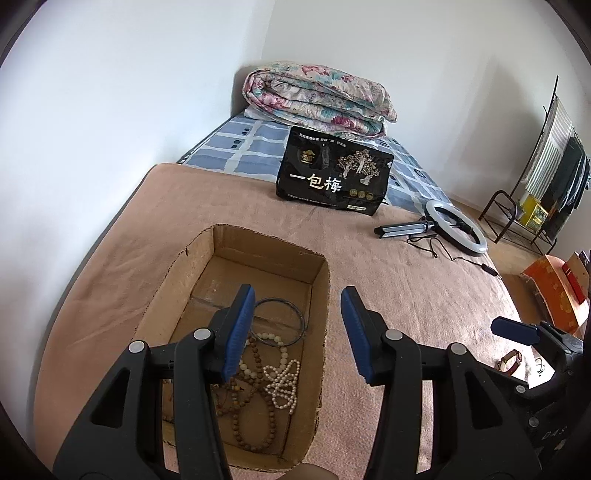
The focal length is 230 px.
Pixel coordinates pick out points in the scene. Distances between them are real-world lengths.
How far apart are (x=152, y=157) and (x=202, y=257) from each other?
322 millimetres

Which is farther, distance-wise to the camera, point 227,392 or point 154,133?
point 154,133

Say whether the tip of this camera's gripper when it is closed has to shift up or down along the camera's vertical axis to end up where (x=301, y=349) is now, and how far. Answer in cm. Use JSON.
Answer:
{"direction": "down", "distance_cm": 10.4}

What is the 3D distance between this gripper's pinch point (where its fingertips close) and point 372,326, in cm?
5.7

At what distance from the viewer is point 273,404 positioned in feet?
0.615

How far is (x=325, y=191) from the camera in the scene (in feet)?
1.527

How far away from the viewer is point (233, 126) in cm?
85.5

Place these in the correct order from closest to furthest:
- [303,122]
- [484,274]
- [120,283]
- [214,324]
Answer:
[214,324] < [120,283] < [484,274] < [303,122]

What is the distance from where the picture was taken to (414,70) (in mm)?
1102

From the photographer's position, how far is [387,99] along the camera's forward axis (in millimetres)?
873

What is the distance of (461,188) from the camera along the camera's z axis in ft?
5.437

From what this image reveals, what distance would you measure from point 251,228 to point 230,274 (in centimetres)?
11.2

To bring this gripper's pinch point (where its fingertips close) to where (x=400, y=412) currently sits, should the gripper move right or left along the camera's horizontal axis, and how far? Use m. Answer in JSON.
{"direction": "right", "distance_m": 0.028}

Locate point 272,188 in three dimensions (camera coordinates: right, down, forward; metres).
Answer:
(-0.052, -0.098, 0.499)

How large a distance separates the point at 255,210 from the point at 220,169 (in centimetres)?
20.5

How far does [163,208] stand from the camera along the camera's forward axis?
1.225 feet

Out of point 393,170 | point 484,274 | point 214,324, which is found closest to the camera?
point 214,324

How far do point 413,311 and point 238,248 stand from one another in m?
0.299

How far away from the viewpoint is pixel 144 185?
39.4 cm

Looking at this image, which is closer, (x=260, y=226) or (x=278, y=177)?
(x=260, y=226)

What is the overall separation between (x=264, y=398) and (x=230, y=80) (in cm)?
104.3

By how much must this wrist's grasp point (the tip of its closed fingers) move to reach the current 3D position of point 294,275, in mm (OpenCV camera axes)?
(-2, 27, 192)

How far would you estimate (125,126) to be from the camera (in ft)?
0.972

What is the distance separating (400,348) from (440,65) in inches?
72.39

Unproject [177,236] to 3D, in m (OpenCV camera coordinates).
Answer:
(-0.194, 0.006, 0.338)

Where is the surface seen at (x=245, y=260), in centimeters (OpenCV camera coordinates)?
(-7.3, 4.0, 32.1)

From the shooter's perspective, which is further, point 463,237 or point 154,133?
point 463,237
